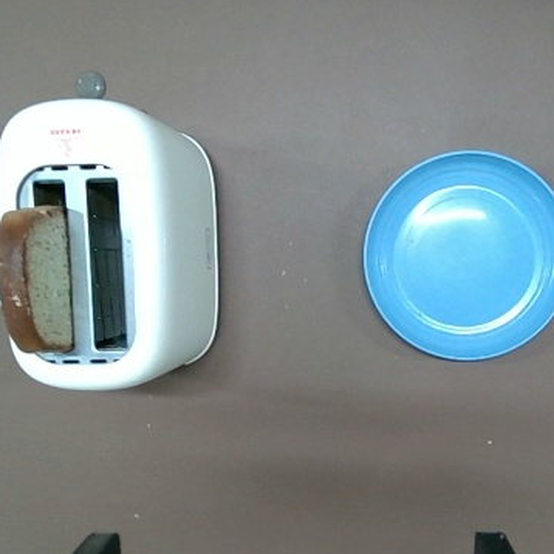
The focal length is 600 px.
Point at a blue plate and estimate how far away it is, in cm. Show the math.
Position in the image: (469, 254)
Edges: (394, 330), (544, 180)
Span in pixels = sqrt((544 - 394)**2 + (330 - 180)**2) = 212 px
True span ~ 19.7 cm
Distance from the camera = focal length * true span / span in pixels = 600 * 19.7 / 212 = 55.8 cm
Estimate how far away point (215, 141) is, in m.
0.592
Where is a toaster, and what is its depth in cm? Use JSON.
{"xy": [138, 266], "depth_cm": 44.6}
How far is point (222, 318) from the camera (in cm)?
61.0
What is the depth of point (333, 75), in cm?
57.9
